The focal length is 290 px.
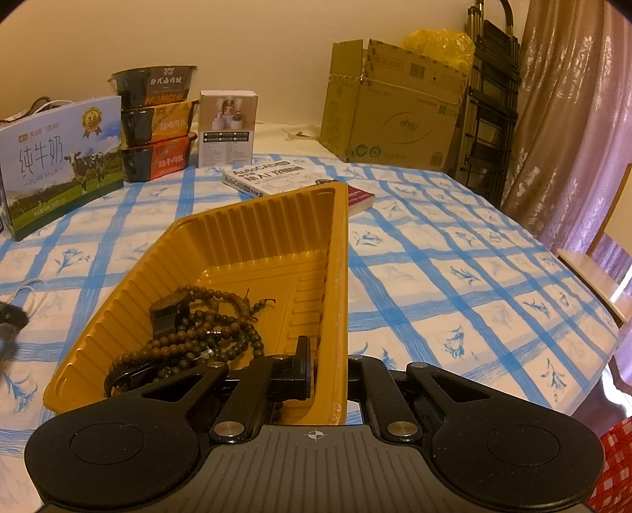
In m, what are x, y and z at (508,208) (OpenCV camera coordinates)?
(1.176, -0.392, 1.493)

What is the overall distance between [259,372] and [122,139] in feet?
2.082

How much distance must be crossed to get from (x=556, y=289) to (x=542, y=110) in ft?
4.573

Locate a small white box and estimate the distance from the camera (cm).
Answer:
(227,130), 60.4 cm

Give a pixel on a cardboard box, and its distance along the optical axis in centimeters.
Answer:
[395,118], 79.2 centimeters

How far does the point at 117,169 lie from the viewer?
1.573ft

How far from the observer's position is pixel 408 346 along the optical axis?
0.291 meters

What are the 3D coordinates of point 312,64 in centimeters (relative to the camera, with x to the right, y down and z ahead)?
(-1.1, -90.0, 104.1)

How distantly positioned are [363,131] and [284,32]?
2.126ft

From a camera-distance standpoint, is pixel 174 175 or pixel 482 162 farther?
pixel 482 162

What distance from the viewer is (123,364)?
14.7 cm

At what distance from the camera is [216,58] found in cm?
91.1

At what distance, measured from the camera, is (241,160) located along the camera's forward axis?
0.662 meters

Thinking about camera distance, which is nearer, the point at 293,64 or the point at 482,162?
the point at 293,64

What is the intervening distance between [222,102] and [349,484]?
699 mm

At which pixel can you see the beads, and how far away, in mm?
(205, 332), 193 mm

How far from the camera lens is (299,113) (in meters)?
1.174

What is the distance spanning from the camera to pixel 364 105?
29.32 inches

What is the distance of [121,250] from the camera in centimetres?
34.1

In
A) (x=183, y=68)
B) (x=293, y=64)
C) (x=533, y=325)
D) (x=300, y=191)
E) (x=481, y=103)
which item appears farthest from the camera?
(x=481, y=103)
